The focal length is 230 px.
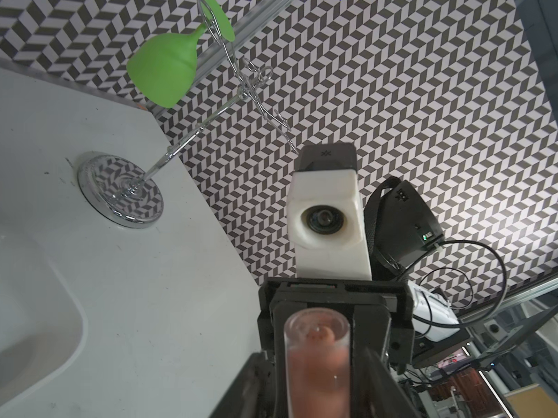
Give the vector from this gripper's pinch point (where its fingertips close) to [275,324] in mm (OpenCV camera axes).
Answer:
(-11, 3, 34)

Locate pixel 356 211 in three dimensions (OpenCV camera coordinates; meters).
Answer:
(0.038, 0.002, 0.110)

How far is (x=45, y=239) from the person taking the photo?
14.37 inches

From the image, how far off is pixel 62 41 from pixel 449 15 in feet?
2.757

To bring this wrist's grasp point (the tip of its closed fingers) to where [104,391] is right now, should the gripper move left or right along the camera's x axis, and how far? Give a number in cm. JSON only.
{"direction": "left", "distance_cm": 24.2}

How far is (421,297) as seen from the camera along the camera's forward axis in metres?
0.277

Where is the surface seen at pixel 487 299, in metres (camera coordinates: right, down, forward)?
(0.652, 0.262, 0.654)

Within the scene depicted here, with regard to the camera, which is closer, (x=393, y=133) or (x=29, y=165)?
(x=29, y=165)

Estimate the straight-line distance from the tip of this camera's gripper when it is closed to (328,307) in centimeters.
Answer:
4.1

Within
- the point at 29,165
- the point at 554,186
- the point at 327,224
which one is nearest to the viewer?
the point at 327,224

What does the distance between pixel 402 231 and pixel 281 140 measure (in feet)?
1.932

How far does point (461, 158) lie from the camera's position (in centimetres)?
61.9

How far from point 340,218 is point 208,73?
30.24 inches

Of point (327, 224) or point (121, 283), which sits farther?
point (121, 283)

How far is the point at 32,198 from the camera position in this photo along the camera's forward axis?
0.381m

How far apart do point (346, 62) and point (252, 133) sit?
32.3 cm

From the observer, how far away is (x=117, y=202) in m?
0.466

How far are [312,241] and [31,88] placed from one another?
0.608 metres

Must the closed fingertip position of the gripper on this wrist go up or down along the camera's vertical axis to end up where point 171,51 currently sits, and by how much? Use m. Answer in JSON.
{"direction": "up", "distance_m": 0.288}

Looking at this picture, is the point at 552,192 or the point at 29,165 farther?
the point at 552,192

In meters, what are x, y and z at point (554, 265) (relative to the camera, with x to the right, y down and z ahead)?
(0.820, 0.153, 0.605)

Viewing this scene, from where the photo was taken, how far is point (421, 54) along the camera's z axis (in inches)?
23.86

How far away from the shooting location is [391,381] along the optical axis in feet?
0.218

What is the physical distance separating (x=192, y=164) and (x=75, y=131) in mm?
320

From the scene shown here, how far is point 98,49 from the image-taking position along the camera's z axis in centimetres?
54.0

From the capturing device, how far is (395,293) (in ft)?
0.460

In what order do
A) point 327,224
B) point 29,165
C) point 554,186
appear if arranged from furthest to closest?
point 554,186, point 29,165, point 327,224
